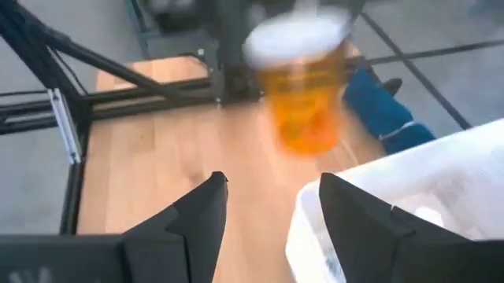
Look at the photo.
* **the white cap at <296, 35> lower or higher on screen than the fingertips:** higher
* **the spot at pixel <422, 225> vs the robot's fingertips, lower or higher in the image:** lower
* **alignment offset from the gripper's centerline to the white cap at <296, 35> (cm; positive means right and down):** [1.0, -6.0]
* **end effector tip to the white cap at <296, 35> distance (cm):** 6.7
